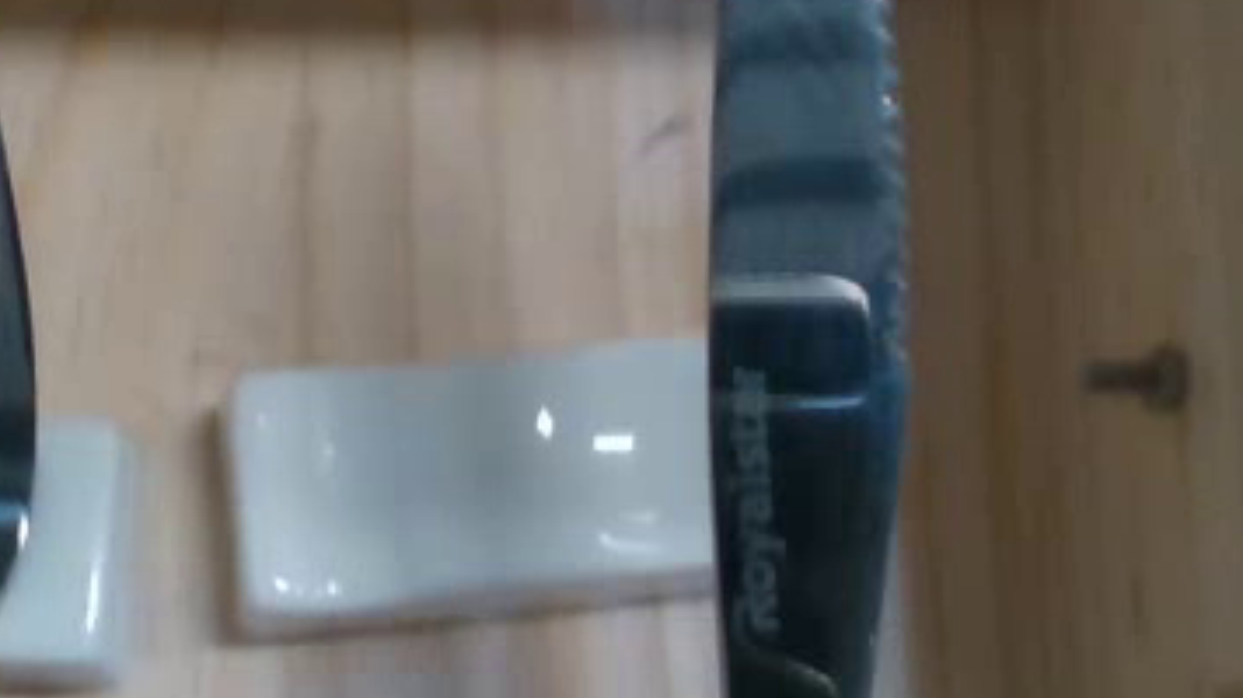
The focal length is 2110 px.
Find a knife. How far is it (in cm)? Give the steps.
Pixel: (808, 165)
Edges: (710, 324), (902, 324)
Span in pixels = 902 - 710 = 192 px
Actual span ≈ 1.5 cm
Depth = focal length * actual span / span in pixels = 2110 * 1.5 / 192 = 16.5 cm
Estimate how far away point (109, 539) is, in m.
0.256
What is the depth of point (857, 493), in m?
0.168
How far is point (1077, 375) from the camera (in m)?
0.261
